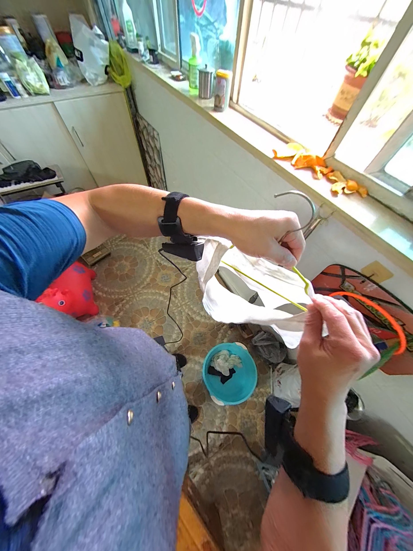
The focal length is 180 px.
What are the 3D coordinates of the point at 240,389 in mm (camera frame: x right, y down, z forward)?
(234, 782, 1210)

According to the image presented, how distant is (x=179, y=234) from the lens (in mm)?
269

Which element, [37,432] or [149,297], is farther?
[149,297]

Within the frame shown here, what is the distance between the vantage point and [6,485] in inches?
3.83

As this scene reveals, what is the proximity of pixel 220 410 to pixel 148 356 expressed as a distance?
1.128 meters

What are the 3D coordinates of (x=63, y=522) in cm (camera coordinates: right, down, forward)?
(-8.8, 15.2, 10.9)

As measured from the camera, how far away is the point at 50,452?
12.3 centimetres

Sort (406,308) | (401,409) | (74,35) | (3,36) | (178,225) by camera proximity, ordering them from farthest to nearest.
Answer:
1. (74,35)
2. (3,36)
3. (401,409)
4. (406,308)
5. (178,225)

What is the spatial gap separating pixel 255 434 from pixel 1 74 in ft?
8.852

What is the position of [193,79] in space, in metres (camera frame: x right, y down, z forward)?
(-0.069, -1.019, 0.920)

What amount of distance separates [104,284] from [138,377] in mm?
1535

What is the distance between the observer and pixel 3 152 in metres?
1.270

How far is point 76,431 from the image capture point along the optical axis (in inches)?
5.73

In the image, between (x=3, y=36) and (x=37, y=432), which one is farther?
(x=3, y=36)

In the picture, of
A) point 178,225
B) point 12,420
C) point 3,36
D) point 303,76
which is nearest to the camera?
point 12,420

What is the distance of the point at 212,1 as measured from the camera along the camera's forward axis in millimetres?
1473

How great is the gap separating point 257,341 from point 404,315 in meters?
0.869

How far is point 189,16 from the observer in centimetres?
120.9

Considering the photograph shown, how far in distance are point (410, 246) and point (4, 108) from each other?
2.248m

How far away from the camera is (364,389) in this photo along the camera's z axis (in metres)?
0.798

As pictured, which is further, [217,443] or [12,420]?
[217,443]

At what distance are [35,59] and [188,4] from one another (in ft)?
3.565

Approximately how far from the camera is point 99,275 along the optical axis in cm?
160.0
